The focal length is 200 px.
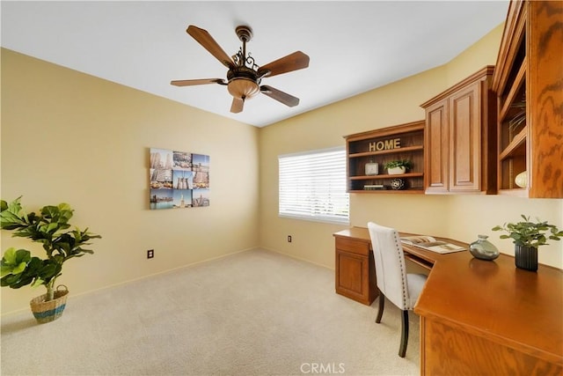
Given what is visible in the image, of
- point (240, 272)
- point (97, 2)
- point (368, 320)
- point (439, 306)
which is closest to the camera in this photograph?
point (439, 306)

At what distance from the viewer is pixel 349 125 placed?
3.12 metres

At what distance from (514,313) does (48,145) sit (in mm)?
3987

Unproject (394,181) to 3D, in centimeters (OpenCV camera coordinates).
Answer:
(145, -8, 256)

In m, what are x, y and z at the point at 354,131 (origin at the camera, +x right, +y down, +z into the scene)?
(1.11, -0.86, 3.07)

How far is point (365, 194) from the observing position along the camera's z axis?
9.65 ft

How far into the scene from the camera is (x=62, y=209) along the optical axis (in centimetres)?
220

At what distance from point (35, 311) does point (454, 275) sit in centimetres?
355

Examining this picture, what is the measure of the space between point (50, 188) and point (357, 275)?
11.9 feet

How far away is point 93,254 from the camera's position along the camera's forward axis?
251 centimetres

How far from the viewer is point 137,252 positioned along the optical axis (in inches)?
113

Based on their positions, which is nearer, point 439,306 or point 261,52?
point 439,306

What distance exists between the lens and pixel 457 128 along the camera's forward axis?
5.86 ft

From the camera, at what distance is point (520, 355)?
0.70m

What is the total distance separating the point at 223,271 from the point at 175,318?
1162mm

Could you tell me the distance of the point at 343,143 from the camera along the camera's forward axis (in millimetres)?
3191

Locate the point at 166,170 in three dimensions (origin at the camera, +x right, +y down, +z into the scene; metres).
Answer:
(-1.78, -0.27, 3.10)

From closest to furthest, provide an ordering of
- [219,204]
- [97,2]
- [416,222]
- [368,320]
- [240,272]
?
1. [97,2]
2. [368,320]
3. [416,222]
4. [240,272]
5. [219,204]

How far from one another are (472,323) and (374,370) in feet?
3.44

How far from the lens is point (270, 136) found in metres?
4.33

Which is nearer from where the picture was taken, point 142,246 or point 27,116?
point 27,116

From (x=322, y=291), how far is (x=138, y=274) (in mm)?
2591

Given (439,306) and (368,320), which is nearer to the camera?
(439,306)
